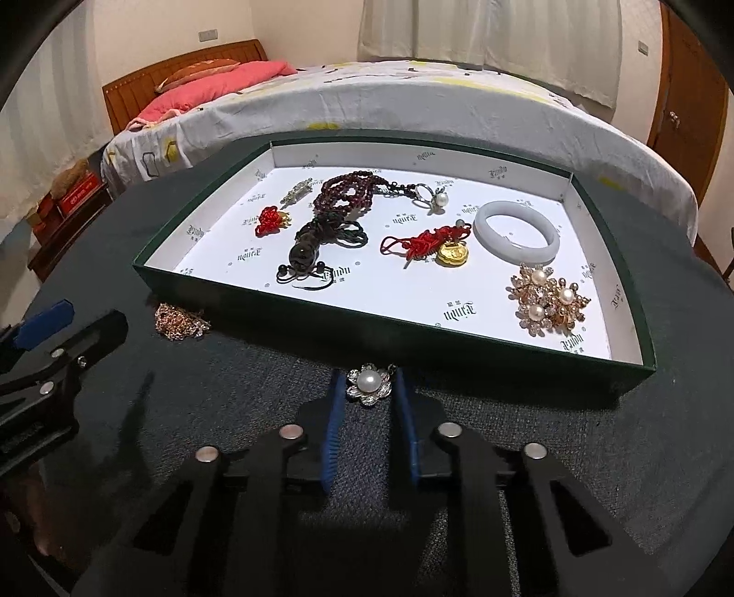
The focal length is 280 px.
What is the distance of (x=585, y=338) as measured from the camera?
0.426 feet

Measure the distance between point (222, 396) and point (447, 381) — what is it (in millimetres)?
113

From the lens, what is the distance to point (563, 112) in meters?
0.30

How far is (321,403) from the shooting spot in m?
0.09

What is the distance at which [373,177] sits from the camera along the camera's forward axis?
22.1 centimetres

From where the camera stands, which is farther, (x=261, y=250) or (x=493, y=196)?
(x=493, y=196)

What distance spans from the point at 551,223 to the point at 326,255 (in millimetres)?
173

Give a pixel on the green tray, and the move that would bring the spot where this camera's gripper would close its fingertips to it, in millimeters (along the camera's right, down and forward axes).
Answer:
(321, 322), offset (-22, -30, -7)

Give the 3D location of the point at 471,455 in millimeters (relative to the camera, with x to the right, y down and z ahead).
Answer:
(28, 40, 66)

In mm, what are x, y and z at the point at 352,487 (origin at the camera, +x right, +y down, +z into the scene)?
(-8, 73, 98)

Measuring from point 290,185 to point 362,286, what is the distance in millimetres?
159

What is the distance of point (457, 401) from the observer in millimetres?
119

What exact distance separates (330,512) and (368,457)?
0.097ft

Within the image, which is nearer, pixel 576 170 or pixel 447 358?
pixel 447 358

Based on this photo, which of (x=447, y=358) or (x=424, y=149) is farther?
(x=424, y=149)

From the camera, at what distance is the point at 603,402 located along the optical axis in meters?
0.10

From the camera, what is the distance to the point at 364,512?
3.60 inches

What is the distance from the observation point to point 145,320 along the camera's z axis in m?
0.16
